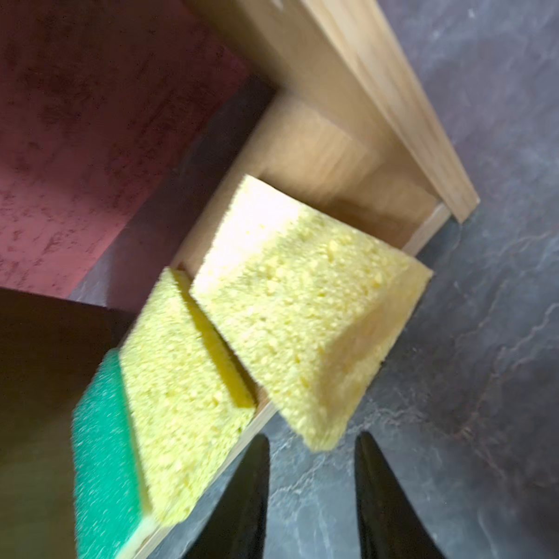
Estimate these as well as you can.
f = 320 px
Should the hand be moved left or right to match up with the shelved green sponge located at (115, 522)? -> left
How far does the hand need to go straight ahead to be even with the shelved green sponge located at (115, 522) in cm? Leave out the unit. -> 3.7
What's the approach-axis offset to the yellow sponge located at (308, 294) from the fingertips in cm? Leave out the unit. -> 5.1
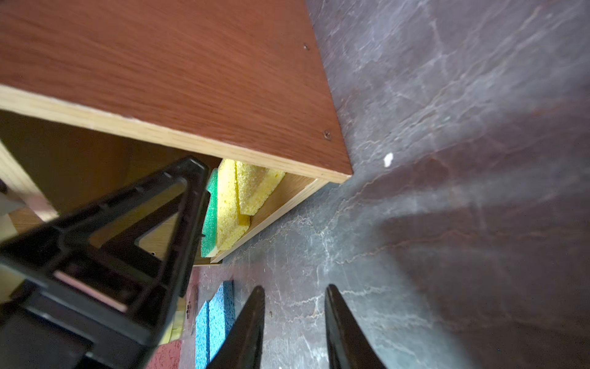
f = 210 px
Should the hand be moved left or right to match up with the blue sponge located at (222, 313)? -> left
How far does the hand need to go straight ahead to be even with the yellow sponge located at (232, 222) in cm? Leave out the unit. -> 12.4
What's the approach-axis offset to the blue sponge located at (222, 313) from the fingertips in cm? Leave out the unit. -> 11.2
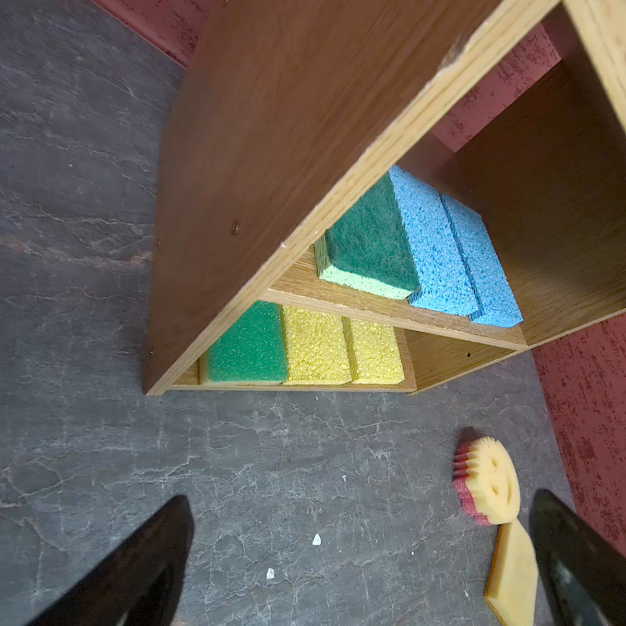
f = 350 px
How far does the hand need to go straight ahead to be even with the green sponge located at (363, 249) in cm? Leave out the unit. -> 13.7
